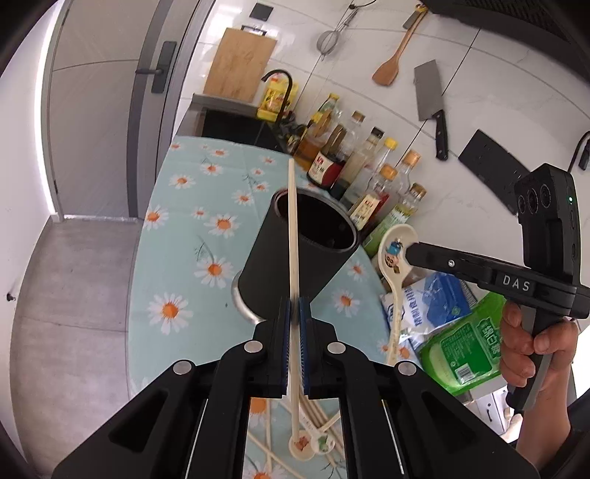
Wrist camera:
Q: Give the depth of the pale chopstick at (293, 236) relative to the camera.
A: About 14.3 cm
Q: Give the depth of the surface at (304, 438) relative to the camera.
A: About 20.6 cm
Q: Give the depth of the surface at (111, 266) relative to the camera.
A: About 103.5 cm
Q: Give the depth of the surface at (236, 130) relative to the camera.
A: About 98.7 cm
Q: Give the depth of the surface at (386, 397) relative to the camera.
A: About 6.3 cm
Q: Give the depth of the surface at (304, 324) relative to the camera.
A: About 9.4 cm
Q: How far does the surface at (213, 248) lie from the point of view of this shot?
A: About 36.3 cm
Q: Tell me if the surface at (356, 386) is beyond 8 cm from the camera. Return a boolean.
A: False
